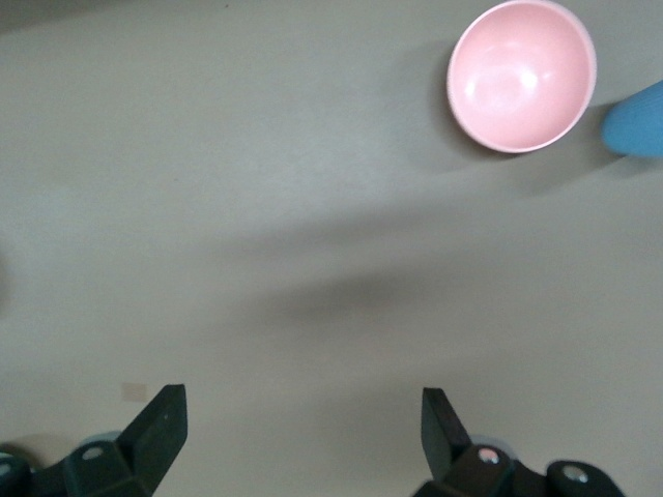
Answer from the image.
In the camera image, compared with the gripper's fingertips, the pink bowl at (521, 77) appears higher.
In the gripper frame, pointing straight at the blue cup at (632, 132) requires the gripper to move up.
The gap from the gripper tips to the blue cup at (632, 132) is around 40.4 centimeters.
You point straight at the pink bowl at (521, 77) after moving 20.5 centimeters to the right and 20.7 centimeters up.
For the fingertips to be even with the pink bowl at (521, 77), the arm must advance 26.6 centimeters.
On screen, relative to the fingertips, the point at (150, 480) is lower.
